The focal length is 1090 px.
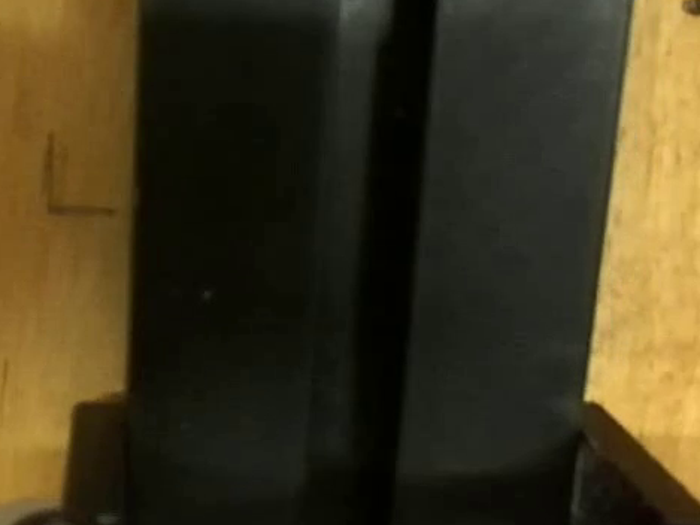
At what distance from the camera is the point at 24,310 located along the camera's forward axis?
0.161 metres

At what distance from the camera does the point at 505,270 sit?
0.150 metres

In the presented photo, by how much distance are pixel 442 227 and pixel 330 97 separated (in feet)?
0.074

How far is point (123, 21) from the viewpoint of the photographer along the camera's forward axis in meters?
0.162

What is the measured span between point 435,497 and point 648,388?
0.175 ft

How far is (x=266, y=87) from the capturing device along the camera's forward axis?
0.138 metres

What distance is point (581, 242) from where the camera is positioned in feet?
0.495

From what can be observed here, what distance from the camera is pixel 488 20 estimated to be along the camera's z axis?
0.468 feet

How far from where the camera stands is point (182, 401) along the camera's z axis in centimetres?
14.2

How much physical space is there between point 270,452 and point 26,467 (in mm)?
44

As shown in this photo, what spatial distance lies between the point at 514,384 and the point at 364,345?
0.067 feet

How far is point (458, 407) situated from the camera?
0.152m

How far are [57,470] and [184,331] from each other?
4.1cm

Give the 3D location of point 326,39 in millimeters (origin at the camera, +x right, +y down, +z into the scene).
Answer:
(-3, -27, 138)

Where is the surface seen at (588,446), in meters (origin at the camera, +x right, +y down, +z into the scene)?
(0.031, 0.025, 0.156)

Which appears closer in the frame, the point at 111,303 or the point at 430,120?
the point at 430,120

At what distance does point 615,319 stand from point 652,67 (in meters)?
0.040

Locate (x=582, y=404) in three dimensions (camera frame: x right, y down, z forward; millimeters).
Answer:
(31, 19, 156)

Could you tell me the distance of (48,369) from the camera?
16.3cm
